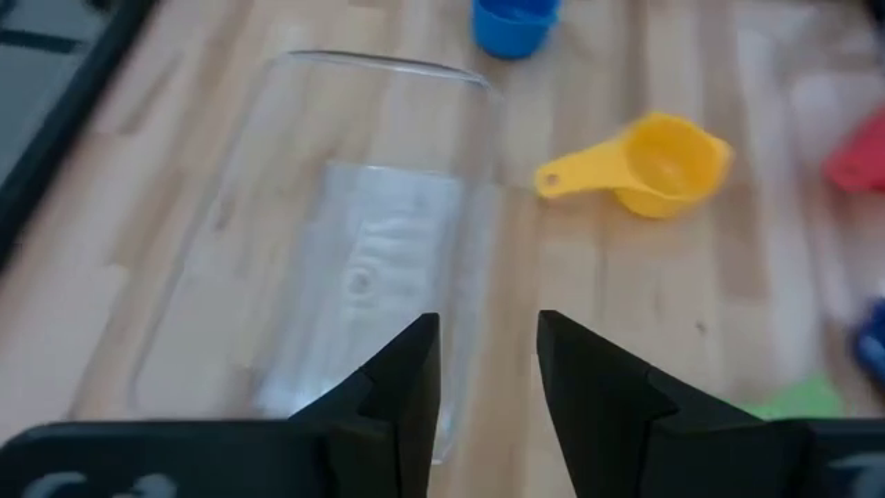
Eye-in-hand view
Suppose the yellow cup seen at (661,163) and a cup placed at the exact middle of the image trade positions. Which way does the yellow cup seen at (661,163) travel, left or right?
left
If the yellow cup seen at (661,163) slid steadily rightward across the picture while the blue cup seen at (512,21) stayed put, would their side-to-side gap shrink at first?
no
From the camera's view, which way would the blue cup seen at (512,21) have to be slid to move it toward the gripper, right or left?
left
